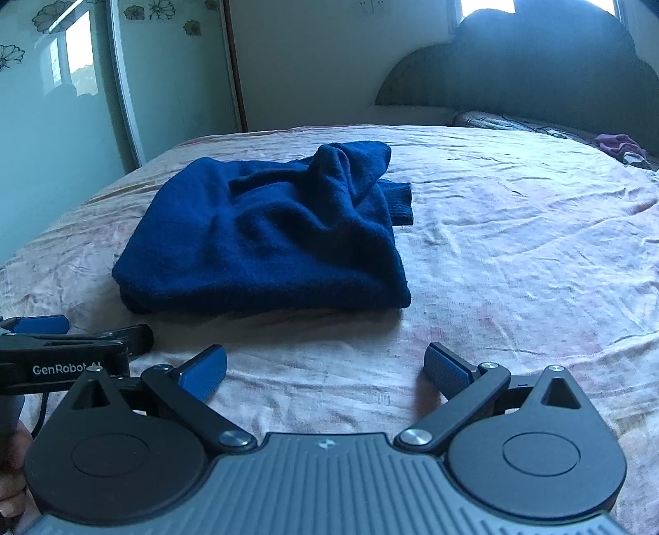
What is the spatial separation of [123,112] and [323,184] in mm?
1033

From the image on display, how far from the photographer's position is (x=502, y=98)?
112.8cm

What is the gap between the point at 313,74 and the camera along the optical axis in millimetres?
1327

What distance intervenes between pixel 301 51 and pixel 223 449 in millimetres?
1684

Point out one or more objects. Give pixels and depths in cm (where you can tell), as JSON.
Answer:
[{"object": "pale green sliding wardrobe door", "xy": [54, 136]}, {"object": "curved silver trim strip", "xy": [123, 90], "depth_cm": 73.8}, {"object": "wrinkled pale pink bed sheet", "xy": [514, 246], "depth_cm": 21.7}, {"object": "dark scalloped upholstered headboard", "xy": [535, 69], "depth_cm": 97.4}, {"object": "patterned pillow", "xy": [494, 123]}, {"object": "ribbed cuff", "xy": [401, 202], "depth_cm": 22.5}]

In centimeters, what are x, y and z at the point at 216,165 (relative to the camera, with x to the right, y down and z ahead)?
(-10.9, -10.8, 27.7)

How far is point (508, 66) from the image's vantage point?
102.3cm

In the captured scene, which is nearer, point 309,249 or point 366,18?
point 309,249

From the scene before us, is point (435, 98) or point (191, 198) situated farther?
point (435, 98)

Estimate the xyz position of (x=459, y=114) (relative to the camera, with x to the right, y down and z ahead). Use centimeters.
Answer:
(58.6, -71.1, 113.8)

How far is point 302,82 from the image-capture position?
1.36 meters

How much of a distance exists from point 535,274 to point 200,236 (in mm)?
244

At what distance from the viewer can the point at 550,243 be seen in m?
0.21

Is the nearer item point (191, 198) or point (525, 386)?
point (525, 386)

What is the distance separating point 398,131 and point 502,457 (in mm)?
683

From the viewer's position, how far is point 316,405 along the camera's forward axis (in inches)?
5.18

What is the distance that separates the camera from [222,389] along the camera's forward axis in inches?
5.55

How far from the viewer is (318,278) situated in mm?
171
